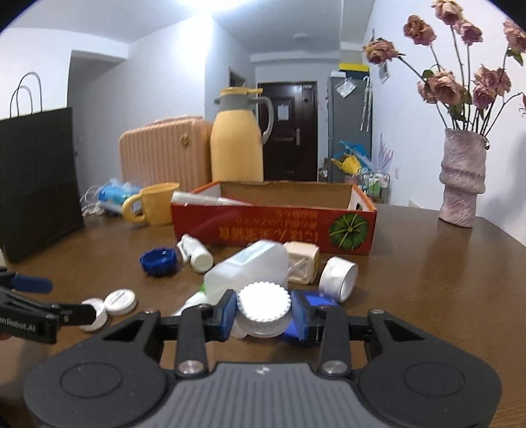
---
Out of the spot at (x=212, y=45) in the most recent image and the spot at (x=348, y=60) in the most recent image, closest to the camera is the spot at (x=212, y=45) in the most recent image.
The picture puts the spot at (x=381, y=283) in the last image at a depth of 0.28 m.
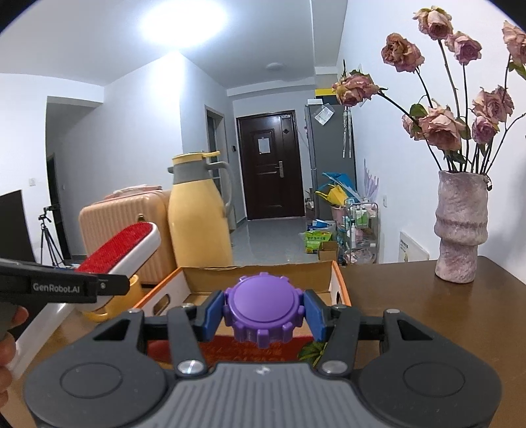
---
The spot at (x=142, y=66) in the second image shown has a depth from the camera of 2.41 m.
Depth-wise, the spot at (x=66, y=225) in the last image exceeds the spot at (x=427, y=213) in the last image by 2.35 m.
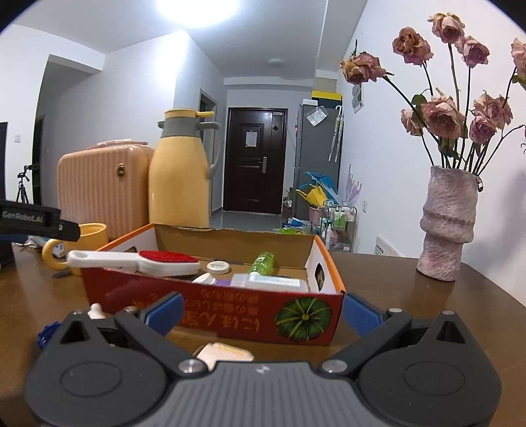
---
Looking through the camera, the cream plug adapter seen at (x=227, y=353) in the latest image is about 0.19 m away.
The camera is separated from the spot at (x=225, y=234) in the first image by 0.39 m.
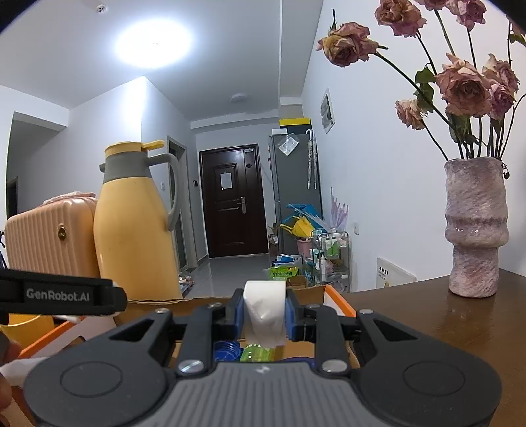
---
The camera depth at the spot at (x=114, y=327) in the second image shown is 0.07 m.
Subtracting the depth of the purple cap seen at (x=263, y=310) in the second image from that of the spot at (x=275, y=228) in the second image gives 4.16 m.
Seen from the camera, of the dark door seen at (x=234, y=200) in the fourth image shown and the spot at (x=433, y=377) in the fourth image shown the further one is the dark door seen at (x=234, y=200) in the fourth image shown.
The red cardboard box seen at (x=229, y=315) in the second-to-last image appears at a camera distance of 0.25 m.
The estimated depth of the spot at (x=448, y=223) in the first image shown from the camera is 0.49 m.
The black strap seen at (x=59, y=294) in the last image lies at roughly 0.09 m from the camera.
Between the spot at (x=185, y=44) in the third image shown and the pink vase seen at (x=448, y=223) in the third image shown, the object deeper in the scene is the spot at (x=185, y=44) in the third image shown.
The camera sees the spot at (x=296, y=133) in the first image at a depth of 4.46 m.
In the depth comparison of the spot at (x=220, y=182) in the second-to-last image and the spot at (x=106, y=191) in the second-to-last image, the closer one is the spot at (x=106, y=191) in the second-to-last image.
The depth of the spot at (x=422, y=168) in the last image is 0.78 m.
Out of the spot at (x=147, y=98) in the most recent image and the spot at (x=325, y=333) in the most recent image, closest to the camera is the spot at (x=325, y=333) in the most recent image.
